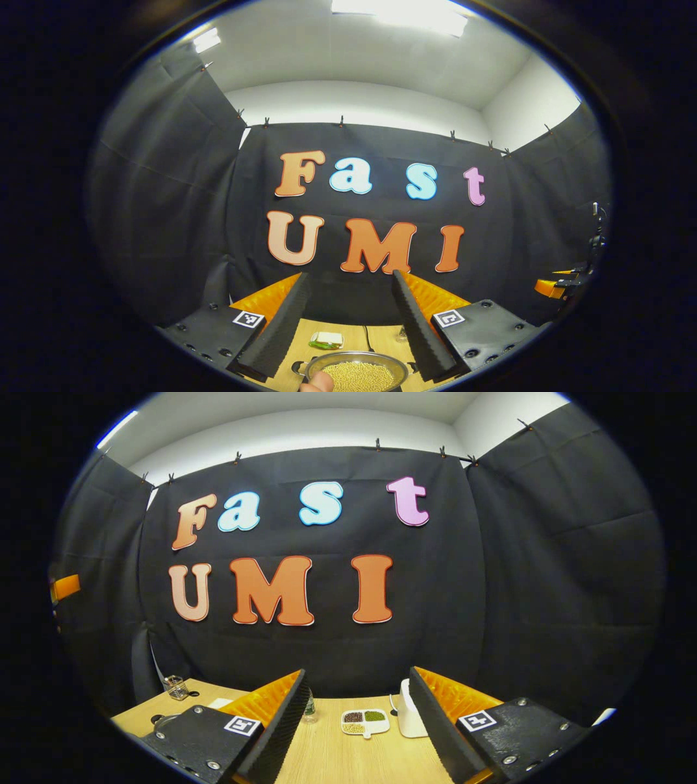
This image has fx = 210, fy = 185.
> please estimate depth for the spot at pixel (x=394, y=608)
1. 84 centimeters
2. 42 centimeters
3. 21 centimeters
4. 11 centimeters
1
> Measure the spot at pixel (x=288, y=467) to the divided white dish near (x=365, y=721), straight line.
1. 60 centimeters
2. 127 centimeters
2
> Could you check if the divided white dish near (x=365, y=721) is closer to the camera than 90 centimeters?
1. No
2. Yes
2
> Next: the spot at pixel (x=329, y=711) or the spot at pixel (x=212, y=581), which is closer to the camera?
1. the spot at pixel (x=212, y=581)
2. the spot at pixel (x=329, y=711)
2
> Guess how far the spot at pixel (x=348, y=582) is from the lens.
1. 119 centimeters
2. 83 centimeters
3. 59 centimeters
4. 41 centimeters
2
